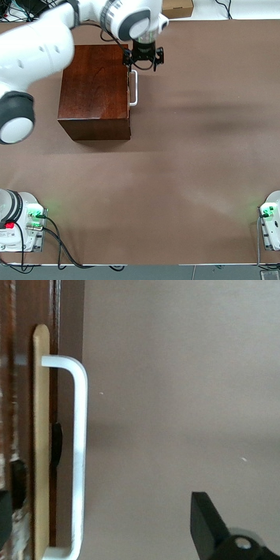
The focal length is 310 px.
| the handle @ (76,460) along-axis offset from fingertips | 5.9 centimetres |
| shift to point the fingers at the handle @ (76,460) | 2.1 centimetres to the left, then 0.8 centimetres up |
